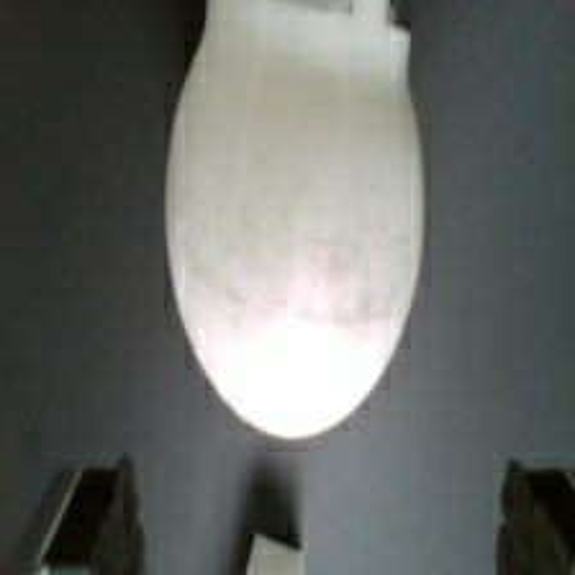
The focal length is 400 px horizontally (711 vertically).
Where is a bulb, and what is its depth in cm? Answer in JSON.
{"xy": [293, 198], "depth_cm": 7.0}
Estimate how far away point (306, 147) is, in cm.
7.0
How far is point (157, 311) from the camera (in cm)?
13.9
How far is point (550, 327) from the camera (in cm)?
14.7
